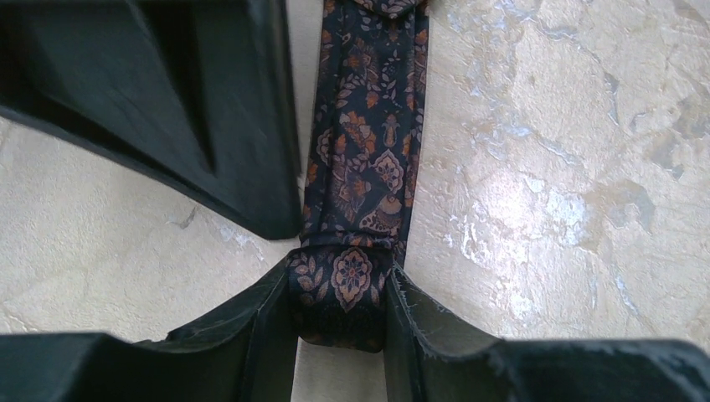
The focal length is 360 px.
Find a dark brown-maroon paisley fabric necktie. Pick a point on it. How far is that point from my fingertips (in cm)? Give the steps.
Where the fingertips would meet: pixel (341, 262), depth ≈ 14.8 cm
Dark brown-maroon paisley fabric necktie: pixel (368, 112), depth ≈ 16.2 cm
Ahead = object depth - fingertip depth = 16.2 - 14.8 = 1.4 cm
Right of the fingertips ≈ 1.1 cm
Down from the fingertips ≈ -6.4 cm
Total distance = √(ahead² + right² + down²) = √(1.4² + 1.1² + (-6.4)²) = 6.6 cm
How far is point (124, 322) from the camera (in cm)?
15.9
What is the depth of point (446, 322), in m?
0.08
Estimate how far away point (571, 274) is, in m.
0.15
